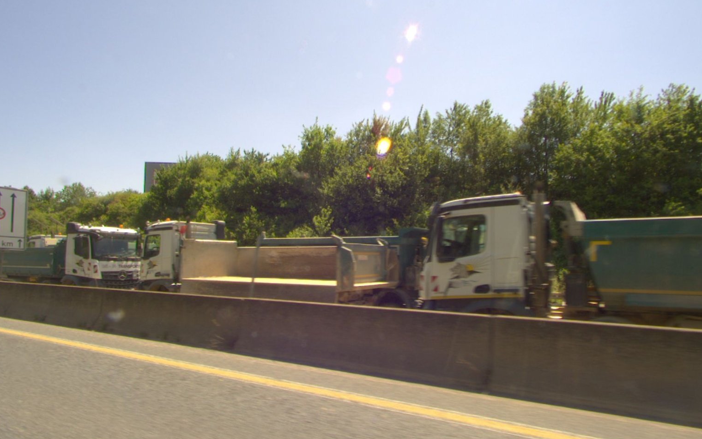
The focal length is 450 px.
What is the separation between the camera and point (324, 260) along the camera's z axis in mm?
14261

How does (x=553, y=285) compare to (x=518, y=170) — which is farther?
(x=518, y=170)

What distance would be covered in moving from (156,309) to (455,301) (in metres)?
5.60

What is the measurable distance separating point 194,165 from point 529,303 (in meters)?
52.3

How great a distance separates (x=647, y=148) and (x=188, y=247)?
88.4ft

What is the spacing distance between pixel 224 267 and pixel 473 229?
32.6ft

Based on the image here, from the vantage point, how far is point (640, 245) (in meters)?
6.85

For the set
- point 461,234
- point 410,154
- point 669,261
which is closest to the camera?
point 669,261

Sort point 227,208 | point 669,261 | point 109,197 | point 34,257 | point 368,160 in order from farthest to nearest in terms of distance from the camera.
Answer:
point 109,197 → point 227,208 → point 368,160 → point 34,257 → point 669,261

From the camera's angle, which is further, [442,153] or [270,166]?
[270,166]

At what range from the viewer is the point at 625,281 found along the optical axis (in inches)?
272

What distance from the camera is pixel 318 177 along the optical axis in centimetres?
4311

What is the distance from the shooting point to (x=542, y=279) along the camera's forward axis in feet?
25.9

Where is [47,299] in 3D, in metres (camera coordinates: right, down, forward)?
(-7.19, 1.82, 10.52)

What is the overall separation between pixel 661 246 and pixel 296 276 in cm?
1030

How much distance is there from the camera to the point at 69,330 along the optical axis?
8786 mm

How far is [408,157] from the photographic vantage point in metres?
36.9

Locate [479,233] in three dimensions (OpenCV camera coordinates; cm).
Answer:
(227, 25, 810)

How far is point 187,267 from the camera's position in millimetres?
14241

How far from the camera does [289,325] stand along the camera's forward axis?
22.1ft

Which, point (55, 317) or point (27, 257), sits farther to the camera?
point (27, 257)

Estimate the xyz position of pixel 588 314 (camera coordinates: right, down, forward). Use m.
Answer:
(4.07, 1.58, 7.77)

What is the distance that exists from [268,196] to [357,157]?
29.3 ft
